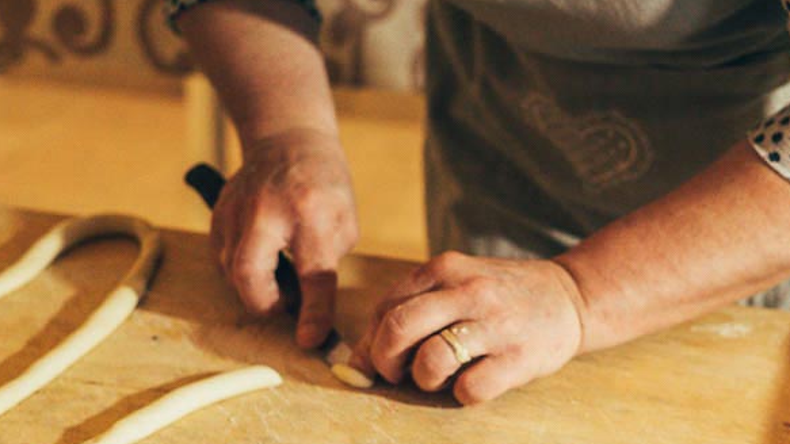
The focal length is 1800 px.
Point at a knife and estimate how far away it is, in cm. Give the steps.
Pixel: (285, 265)
Edges: (194, 167), (346, 362)
Span in pixels = √((346 - 194)² + (362 - 167)²) = 247 px
Physical span ≈ 16.4 cm
Depth = focal length × physical span / span in pixels = 1800 × 16.4 / 247 = 119.5 cm
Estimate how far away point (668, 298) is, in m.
1.116
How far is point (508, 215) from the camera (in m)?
1.374
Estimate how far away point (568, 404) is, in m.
1.092
